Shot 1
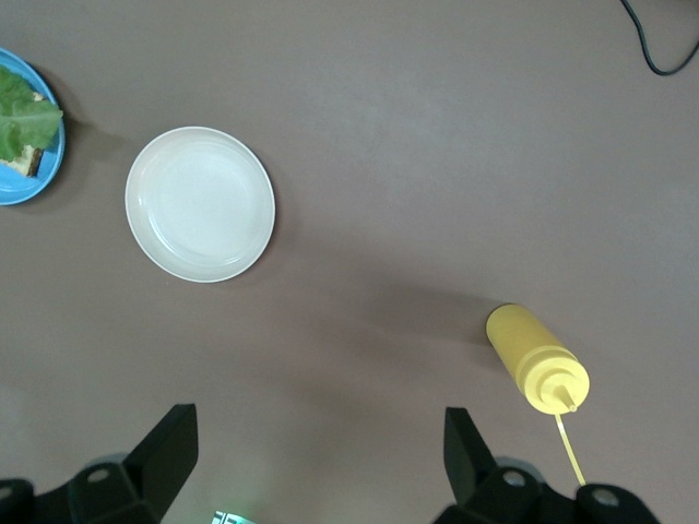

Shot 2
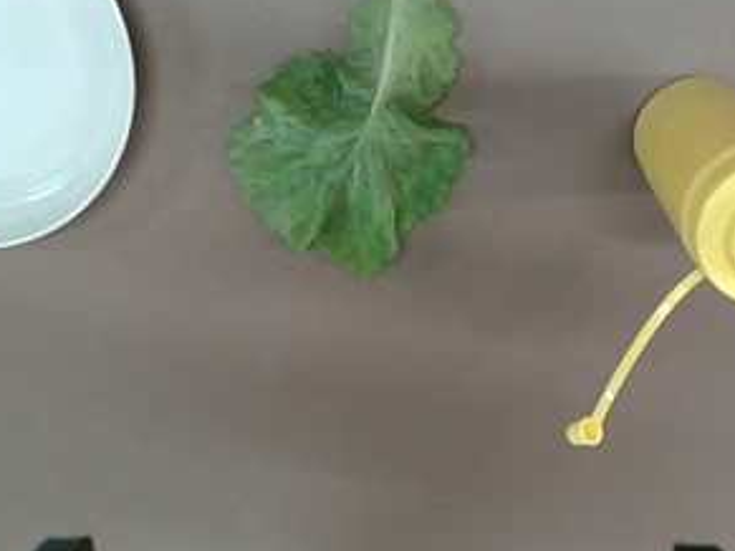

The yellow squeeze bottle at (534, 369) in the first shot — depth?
The yellow squeeze bottle at (534, 369) in the first shot sits about 402mm away.
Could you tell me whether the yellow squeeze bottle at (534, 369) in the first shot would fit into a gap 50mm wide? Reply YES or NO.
NO
